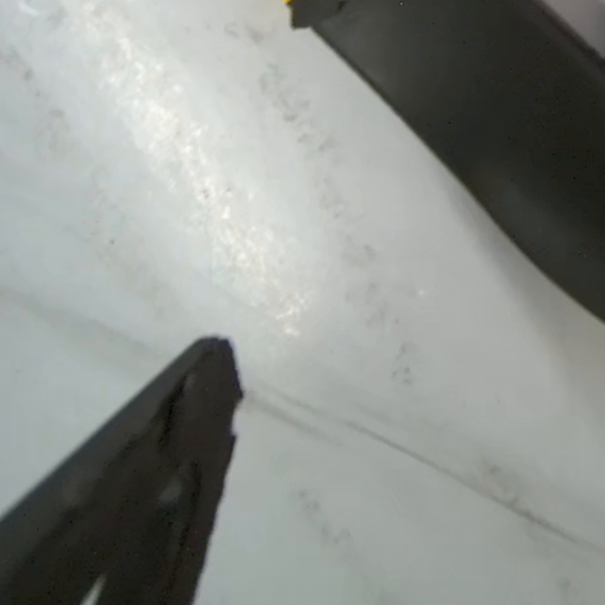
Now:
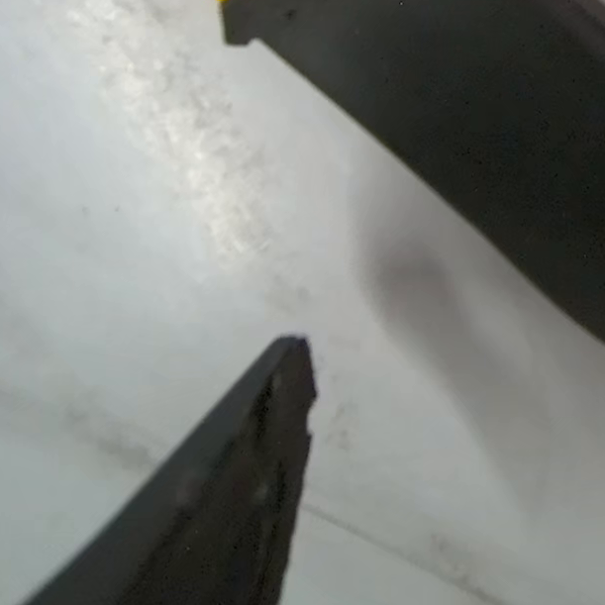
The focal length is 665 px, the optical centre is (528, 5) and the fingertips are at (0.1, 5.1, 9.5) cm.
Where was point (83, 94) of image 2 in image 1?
[204, 101]
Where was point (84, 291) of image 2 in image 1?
[206, 258]
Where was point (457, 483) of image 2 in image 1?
[502, 412]
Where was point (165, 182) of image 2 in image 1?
[264, 165]
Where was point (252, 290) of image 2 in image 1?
[331, 249]
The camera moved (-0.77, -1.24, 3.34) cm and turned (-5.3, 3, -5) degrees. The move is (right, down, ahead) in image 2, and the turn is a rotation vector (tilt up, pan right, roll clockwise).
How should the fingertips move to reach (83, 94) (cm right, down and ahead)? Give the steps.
Same point in image 1: (204, 101)
Lens distortion: small
Without the rotation = (204, 101) rotated by (5.3, -3, 5) degrees = (158, 10)
Parallax in y = 10 − 94 = -84 px
Pixels from centre = 10 − 5 = 5 px
Depth = (focal length × move down − pixels from centre × move ahead) / parallax = (665 × (-1.24) − 5 × 3.34) / (-84) = (-824.6 − 16.7) / (-84) = -841.3 / (-84) = 10.0 cm
Right of the camera = (x − centre x) × depth / focal length = (83 − 528) × 10.0 / 665 = -6.7 cm
Down from the camera = (y − centre y) × depth / focal length = (94 − 5) × 10.0 / 665 = 1.3 cm
From the fingertips = (right, down, depth) − fingertips = (-6.7, 1.3, 10.0) − (0.1, 5.1, 9.5) = (-6.8, -3.8, 0.5) cm
If I closed now, would that point be between the fingertips? no
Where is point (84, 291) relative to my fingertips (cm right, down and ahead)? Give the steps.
Same point in image 1: (206, 258)
Lens distortion: small
Without the rotation = (206, 258) rotated by (5.3, -3, 5) degrees = (154, 166)
Parallax in y = 166 − 291 = -125 px
Pixels from centre = 166 − 5 = 161 px
Depth = (focal length × move down − pixels from centre × move ahead) / parallax = (665 × (-1.24) − 161 × 3.34) / (-125) = (-824.6 − 537.74) / (-125) = -1362.34 / (-125) = 10.9 cm
Right of the camera ≈ -7.3 cm
Down from the camera ≈ 4.4 cm
From the fingertips = (right, down, depth) − fingertips = (-7.3, 4.4, 10.9) − (0.1, 5.1, 9.5) = (-7.4, -0.7, 1.4) cm
If I closed now, would that point be between the fingertips? no
